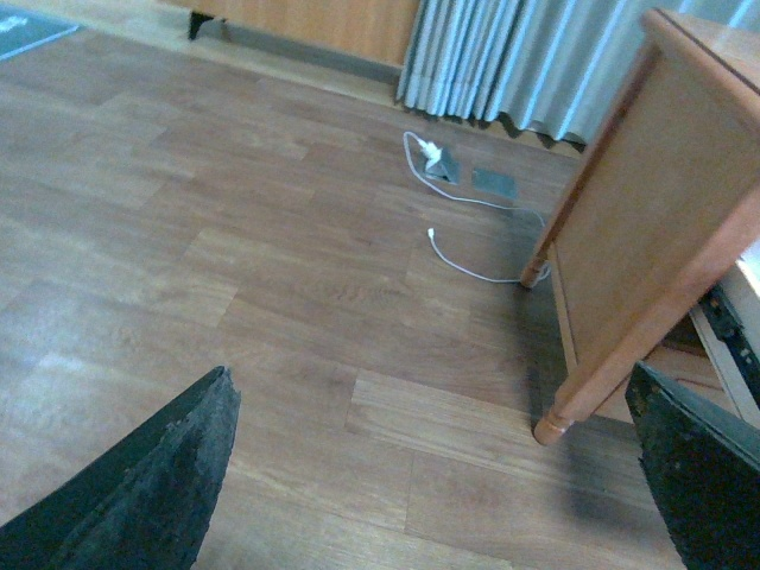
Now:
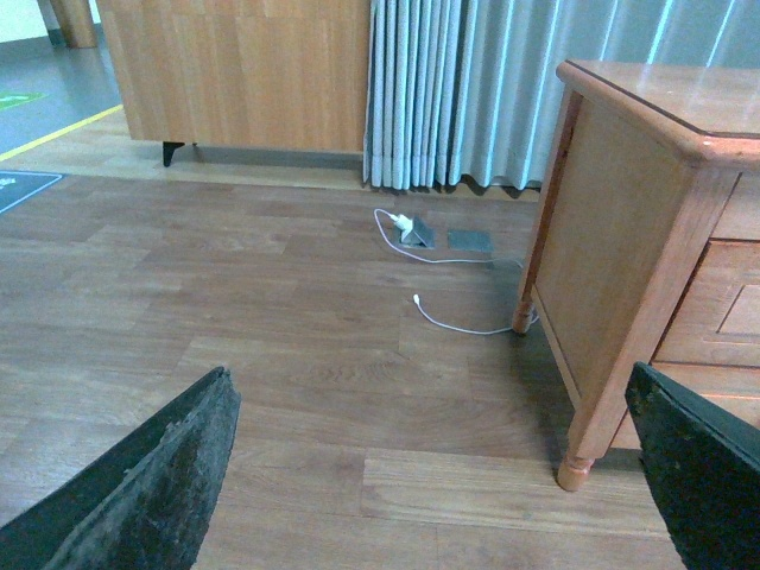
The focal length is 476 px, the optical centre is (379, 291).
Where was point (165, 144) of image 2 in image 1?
[193, 14]
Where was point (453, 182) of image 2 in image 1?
[489, 118]
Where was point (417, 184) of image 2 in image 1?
[452, 113]
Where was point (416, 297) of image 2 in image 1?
[430, 231]
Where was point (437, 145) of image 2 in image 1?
[482, 75]
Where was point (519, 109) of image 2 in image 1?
[576, 53]
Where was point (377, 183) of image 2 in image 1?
[410, 103]
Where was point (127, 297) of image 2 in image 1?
[139, 174]
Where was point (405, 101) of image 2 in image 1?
[459, 19]
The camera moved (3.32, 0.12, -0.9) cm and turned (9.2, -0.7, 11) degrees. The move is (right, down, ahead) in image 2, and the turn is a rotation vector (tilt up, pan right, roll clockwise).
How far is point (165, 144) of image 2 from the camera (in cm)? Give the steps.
Same point in image 1: (193, 14)
Lens distortion: small
With the camera's turn undone = (193, 14) rotated by (-9.2, 0.7, -11) degrees = (173, 145)
Shift in x = 173 - 165 = 8 px, too small to triangulate
Depth by eye ≈ 172.0 cm
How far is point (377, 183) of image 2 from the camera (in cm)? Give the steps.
Same point in image 1: (410, 103)
Lens distortion: small
With the camera's turn undone = (410, 103) rotated by (-9.2, 0.7, -11) degrees = (387, 183)
Shift in x = 387 - 377 = 10 px
Pixels from centre = 387 - 379 = 8 px
Depth = (focal length · move right - pixels from centre · move ahead) / shift = (476 · 3.32 - 8 · (-0.9)) / 10 = (1580.32 - (-7.2)) / 10 = 1587.52 / 10 = 158.8 cm
